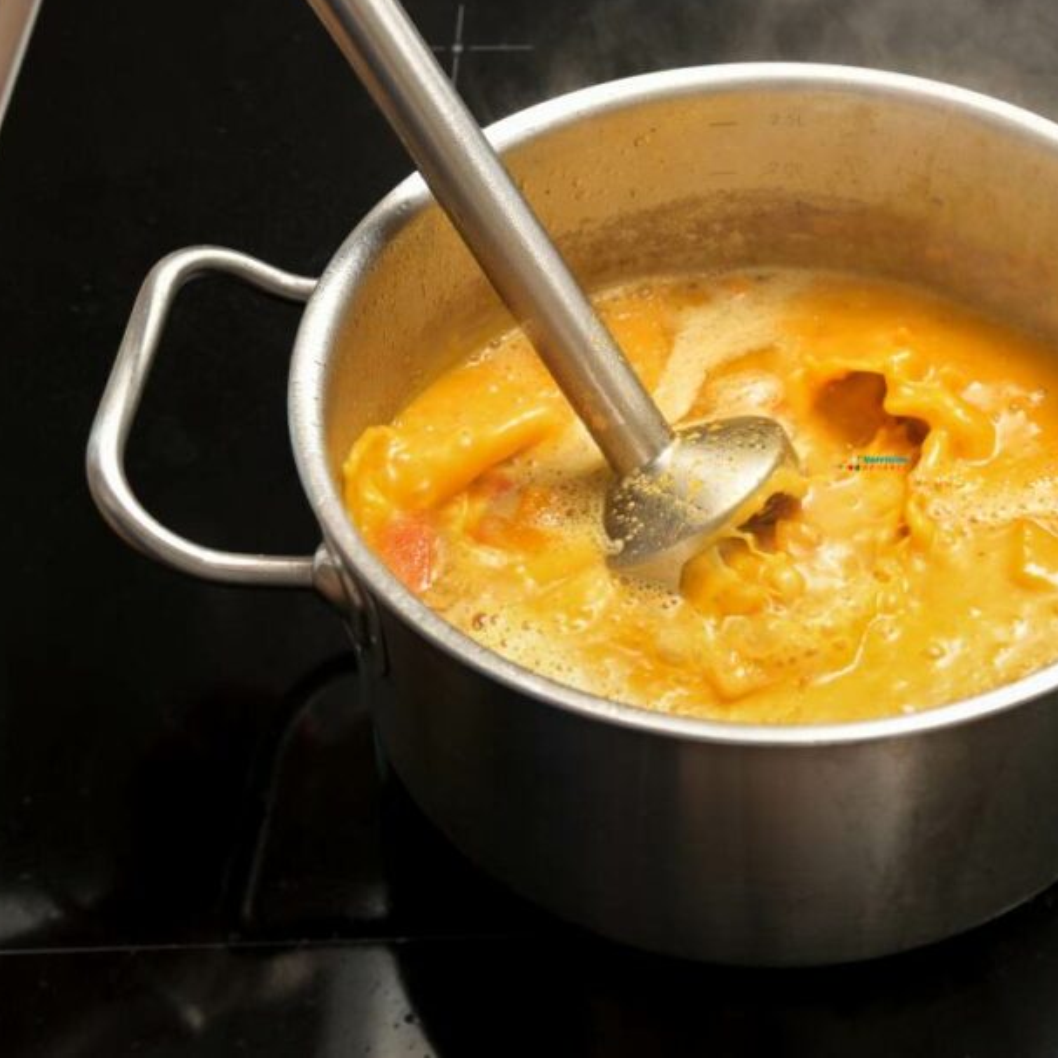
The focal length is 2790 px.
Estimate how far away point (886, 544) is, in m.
0.77
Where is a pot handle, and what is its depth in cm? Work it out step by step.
Position in the image: (126, 408)
Edge pixels: (176, 251), (180, 569)
Size in the image = √((180 - 176)² + (569 - 251)²) = 318 px
Physical size ≈ 7.8 cm
Distance from the camera = focal length · physical size / size in the image = 2790 · 7.8 / 318 = 68.4 cm
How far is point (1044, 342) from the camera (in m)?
0.85
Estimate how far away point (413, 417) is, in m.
0.81
